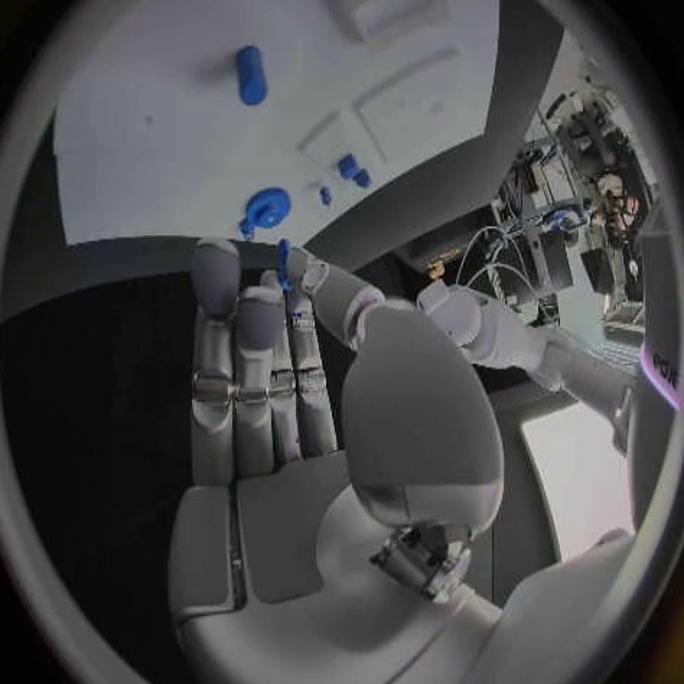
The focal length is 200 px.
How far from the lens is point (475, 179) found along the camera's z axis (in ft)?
1.067

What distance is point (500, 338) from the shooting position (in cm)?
30.2

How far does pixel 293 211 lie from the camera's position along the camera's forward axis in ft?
0.873

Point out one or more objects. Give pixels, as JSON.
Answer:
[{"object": "small blue peg", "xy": [282, 260]}]

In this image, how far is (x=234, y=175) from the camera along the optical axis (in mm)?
155

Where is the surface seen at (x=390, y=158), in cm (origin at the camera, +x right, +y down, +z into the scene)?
(6.8, -20.2, 21.7)

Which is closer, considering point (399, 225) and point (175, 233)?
point (175, 233)

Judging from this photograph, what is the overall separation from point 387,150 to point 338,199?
0.350 feet

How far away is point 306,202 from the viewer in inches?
10.19

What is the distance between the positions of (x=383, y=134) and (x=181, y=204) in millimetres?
235

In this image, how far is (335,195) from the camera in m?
0.270

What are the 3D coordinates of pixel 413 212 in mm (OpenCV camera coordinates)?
(184, -263, 436)

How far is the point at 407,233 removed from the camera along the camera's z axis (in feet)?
1.890

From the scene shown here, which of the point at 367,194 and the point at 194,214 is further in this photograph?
the point at 367,194

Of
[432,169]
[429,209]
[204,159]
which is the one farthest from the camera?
[429,209]

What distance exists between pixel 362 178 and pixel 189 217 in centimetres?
22.0

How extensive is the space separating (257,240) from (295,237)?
0.257 ft

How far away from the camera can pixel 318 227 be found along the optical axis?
13.70 inches
